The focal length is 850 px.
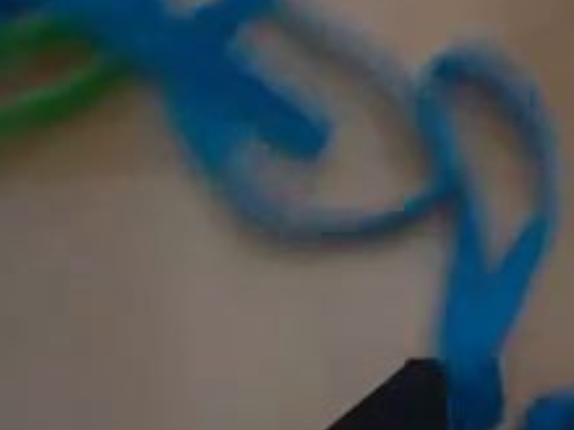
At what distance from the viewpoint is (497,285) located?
13.0cm

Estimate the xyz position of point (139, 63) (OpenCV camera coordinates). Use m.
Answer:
(-0.022, -0.024, 0.145)

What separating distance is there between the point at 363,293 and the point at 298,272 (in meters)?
0.01

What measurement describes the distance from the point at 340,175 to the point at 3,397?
5.7cm

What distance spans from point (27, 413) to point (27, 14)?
6.4 centimetres

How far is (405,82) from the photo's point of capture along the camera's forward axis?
15.0cm

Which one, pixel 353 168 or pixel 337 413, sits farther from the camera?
pixel 353 168

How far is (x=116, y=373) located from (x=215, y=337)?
14 millimetres

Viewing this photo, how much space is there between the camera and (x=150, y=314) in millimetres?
126

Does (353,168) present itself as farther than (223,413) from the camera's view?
Yes

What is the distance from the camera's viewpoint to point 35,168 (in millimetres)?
137

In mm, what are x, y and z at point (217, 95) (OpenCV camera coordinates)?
(-10, -19, 142)

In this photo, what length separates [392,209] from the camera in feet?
0.45

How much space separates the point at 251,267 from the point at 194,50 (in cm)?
3.8

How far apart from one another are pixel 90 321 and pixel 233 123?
38 millimetres

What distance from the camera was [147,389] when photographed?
12.1 centimetres

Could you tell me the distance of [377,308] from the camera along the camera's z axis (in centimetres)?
12.8

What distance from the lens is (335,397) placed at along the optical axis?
0.12 metres

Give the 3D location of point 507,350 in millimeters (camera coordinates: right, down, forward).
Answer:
(34, 21, 126)

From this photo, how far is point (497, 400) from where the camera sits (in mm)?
121
